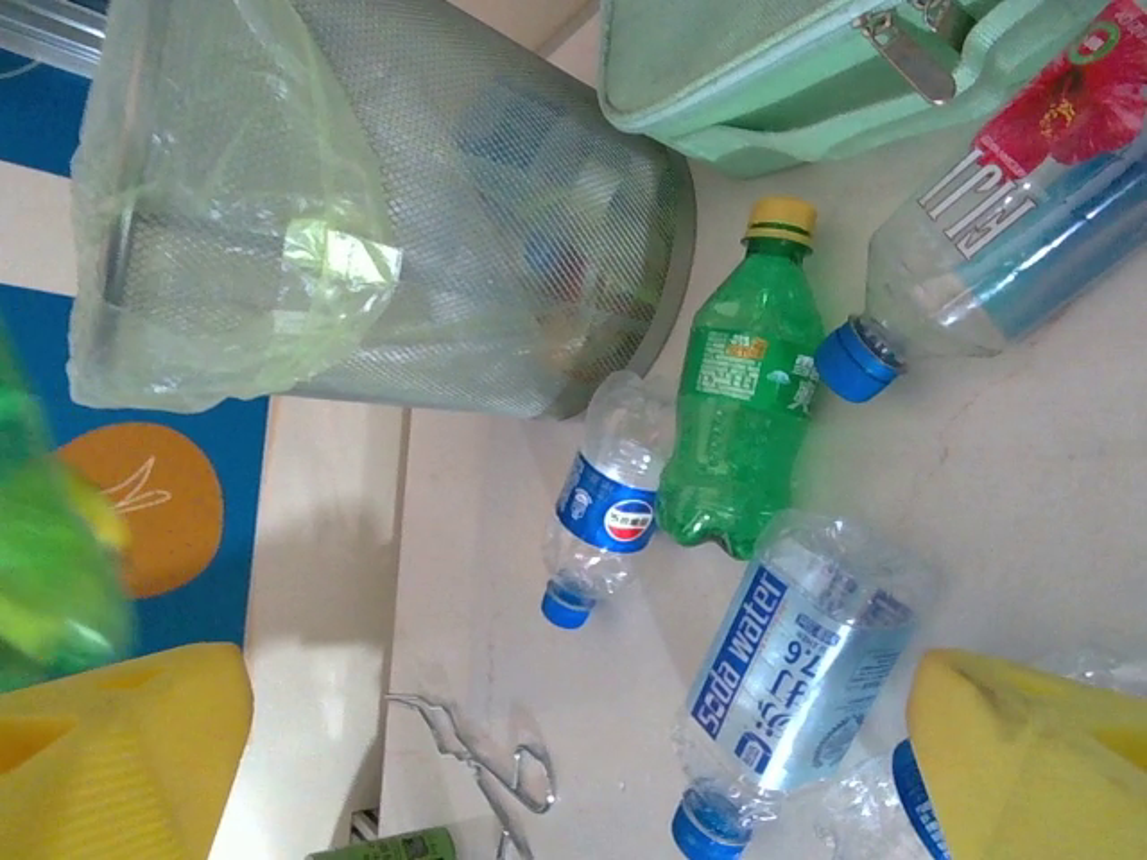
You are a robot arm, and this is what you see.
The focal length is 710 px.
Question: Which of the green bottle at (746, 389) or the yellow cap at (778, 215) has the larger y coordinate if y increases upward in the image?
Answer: the yellow cap

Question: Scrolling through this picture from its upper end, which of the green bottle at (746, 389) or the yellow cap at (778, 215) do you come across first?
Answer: the yellow cap

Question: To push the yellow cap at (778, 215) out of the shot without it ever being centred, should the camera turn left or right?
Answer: left

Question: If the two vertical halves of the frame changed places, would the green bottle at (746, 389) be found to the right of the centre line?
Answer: no

